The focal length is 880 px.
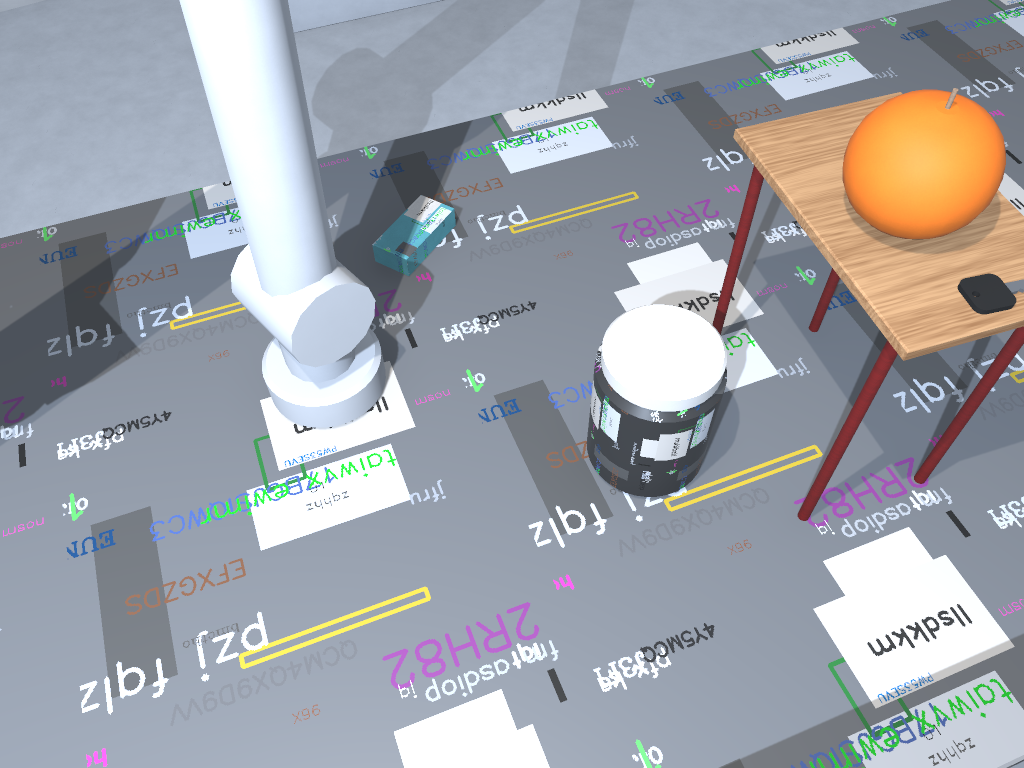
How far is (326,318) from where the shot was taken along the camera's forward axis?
0.574 metres

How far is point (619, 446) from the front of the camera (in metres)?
0.573

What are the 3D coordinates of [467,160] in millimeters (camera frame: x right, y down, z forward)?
(-42, -213, 837)

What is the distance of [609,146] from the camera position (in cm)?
84.7

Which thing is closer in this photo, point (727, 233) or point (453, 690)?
point (453, 690)

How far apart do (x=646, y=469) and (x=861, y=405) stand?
14.5 centimetres

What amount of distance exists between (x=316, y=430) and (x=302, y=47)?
211.0 cm

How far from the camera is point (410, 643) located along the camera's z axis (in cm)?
55.5

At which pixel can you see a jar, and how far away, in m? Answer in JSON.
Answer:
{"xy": [655, 399], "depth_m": 0.524}

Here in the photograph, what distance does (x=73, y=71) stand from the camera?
241.2cm

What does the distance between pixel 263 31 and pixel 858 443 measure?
481mm

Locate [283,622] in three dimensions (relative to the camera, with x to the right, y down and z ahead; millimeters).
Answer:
(-147, 153, 564)

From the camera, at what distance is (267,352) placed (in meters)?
0.653

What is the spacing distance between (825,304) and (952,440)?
0.491ft

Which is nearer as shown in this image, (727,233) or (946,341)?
(946,341)

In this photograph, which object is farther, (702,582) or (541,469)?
(541,469)

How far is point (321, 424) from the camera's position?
64.6 centimetres

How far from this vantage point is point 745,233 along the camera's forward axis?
57.9 centimetres
